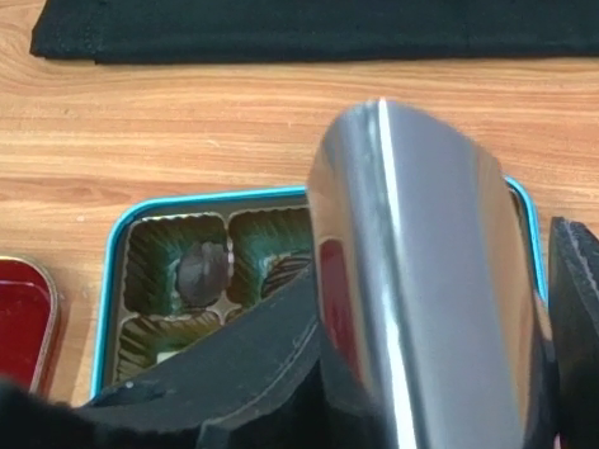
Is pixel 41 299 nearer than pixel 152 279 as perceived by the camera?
No

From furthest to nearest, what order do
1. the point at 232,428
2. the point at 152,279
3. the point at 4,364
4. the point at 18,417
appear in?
the point at 4,364
the point at 152,279
the point at 232,428
the point at 18,417

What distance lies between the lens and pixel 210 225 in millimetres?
374

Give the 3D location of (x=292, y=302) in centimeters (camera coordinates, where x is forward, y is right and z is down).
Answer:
(10.7, 0.0, 1.0)

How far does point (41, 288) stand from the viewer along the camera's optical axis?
16.68 inches

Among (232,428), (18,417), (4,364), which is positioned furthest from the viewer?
(4,364)

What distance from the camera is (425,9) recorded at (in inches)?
17.04

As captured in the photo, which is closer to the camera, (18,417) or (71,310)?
(18,417)

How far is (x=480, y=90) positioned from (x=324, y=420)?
1.160ft

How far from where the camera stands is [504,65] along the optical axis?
42.6cm

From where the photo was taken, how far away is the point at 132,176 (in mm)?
446

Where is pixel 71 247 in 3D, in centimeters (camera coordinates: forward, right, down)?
(43.8, -10.9, 1.0)

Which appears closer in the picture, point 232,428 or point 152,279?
point 232,428

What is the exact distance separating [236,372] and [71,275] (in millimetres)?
362

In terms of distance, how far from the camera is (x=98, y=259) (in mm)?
433

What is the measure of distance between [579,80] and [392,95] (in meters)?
0.10

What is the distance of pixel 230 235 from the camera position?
375 mm

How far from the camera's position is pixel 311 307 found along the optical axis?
0.343 ft

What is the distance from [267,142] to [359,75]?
6.1 centimetres

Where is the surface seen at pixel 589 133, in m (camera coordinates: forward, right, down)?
(0.403, 0.150, -0.046)

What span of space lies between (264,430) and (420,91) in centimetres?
37.6

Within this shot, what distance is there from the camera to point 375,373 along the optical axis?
0.09 m

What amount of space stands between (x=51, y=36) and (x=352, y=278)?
411 millimetres
